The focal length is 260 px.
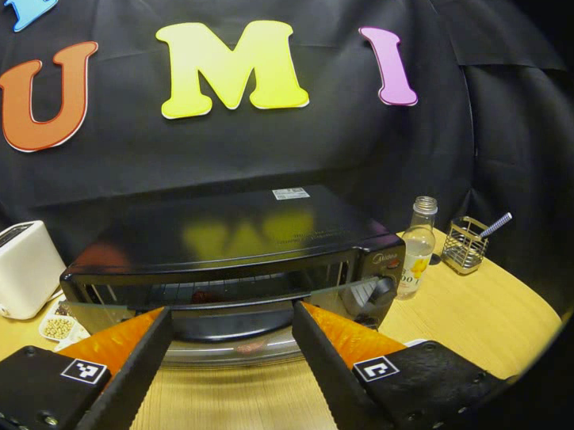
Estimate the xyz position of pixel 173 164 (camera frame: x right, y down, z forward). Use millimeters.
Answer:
(-240, -124, 490)

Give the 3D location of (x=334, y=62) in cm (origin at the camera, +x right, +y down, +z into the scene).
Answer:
(15.1, -44.5, 54.9)

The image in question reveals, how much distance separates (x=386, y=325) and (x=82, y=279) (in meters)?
0.394

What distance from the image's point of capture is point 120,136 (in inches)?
17.06

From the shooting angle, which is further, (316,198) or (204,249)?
(316,198)

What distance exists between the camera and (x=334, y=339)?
0.107m

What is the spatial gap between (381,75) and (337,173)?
0.357 metres

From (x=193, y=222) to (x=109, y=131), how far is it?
1.229 feet

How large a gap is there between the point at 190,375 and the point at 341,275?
237 millimetres

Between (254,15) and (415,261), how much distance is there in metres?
0.704

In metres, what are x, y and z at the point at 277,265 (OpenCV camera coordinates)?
(-0.007, 0.045, 0.196)

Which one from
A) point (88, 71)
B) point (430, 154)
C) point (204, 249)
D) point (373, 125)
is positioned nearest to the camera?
point (204, 249)

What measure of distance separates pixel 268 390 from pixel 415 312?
26.2cm

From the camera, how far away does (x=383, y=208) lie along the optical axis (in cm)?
71.1

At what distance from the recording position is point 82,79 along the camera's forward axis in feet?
1.168

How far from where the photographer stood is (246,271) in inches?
7.52

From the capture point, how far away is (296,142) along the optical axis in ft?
1.861

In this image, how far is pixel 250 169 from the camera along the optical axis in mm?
550

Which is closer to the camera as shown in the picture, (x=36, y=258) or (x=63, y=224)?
(x=36, y=258)

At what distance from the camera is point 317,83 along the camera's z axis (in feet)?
1.792

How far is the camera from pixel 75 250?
45.1 centimetres

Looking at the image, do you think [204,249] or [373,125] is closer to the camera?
[204,249]

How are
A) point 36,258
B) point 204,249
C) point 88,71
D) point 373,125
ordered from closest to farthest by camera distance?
point 204,249 < point 36,258 < point 88,71 < point 373,125
